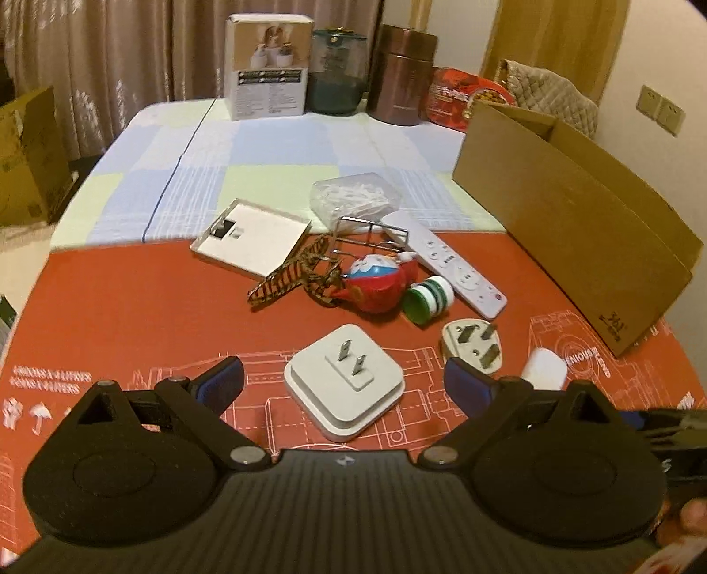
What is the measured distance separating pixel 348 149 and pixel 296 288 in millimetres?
284

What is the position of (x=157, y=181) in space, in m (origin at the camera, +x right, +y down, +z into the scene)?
(-0.235, -0.125, 0.355)

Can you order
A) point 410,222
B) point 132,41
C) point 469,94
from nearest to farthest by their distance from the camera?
1. point 410,222
2. point 469,94
3. point 132,41

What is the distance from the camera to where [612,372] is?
0.812 feet

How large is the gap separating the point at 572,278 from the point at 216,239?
1.236ft

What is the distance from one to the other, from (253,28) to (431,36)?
12.26 inches

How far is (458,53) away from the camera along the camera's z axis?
697mm

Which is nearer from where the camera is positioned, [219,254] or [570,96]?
[219,254]

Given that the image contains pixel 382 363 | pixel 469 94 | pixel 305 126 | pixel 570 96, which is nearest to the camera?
pixel 382 363

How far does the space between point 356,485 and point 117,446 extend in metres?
0.05

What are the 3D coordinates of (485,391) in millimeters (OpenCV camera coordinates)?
(47, 37, 98)

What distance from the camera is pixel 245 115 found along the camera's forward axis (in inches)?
19.76

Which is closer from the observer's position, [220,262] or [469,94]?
[220,262]

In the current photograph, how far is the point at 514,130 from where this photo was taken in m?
0.32

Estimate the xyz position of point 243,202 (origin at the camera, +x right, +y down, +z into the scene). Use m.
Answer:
(-0.108, -0.084, 0.336)

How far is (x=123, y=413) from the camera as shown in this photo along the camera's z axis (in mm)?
68

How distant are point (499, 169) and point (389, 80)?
296 millimetres

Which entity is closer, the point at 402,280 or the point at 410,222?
the point at 402,280

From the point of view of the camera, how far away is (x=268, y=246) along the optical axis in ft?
0.99

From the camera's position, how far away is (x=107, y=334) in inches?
8.33

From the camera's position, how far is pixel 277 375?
218 millimetres

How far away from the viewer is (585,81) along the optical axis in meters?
0.66

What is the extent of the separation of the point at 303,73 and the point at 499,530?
0.60 metres
